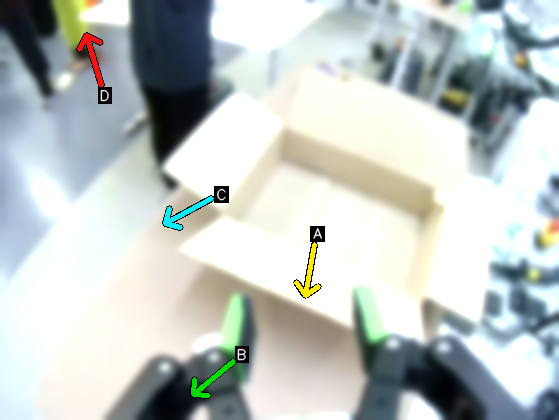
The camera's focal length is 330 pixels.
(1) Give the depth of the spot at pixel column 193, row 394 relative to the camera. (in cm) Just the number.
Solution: 10.7
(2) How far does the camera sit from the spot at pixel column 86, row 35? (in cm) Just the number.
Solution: 222.2
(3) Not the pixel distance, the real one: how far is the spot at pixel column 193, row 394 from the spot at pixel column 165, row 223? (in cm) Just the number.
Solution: 54.8
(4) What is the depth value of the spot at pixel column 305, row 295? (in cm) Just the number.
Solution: 39.6
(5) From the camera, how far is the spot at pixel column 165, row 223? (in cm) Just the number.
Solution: 61.9
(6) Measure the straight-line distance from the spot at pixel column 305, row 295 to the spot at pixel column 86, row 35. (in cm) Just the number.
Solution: 298.4
